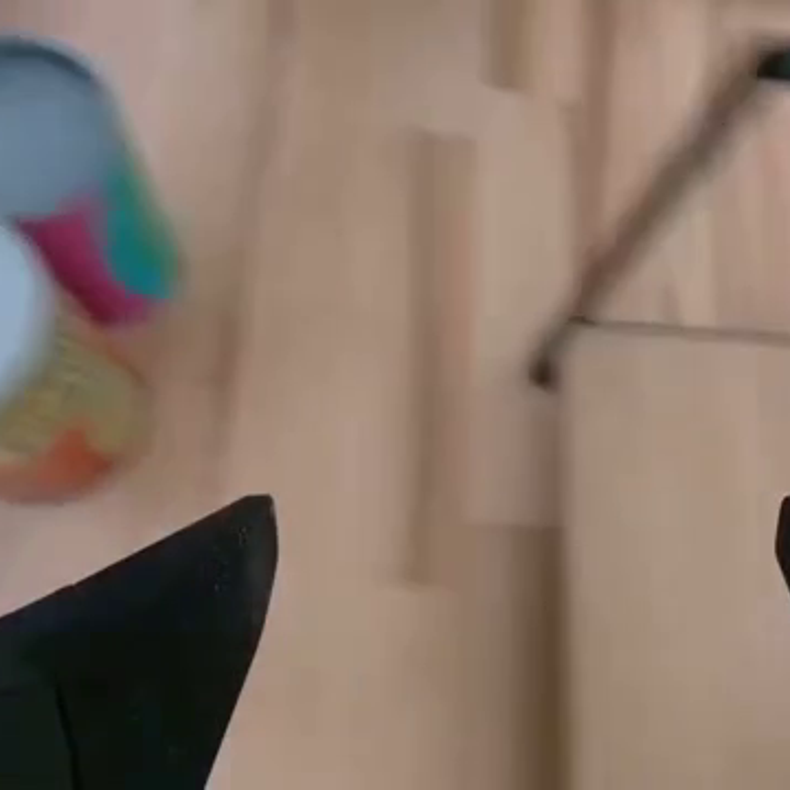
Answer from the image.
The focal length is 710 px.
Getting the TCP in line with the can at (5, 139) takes 0.152 m left and 0.054 m up.
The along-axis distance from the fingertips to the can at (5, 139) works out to 0.131 m.
